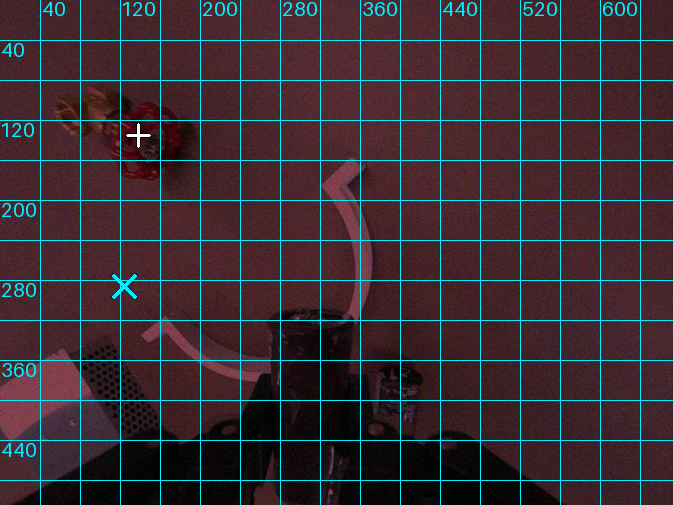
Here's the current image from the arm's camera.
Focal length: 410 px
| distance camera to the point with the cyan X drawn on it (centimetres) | 32.1 |
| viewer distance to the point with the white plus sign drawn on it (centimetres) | 24.8 |
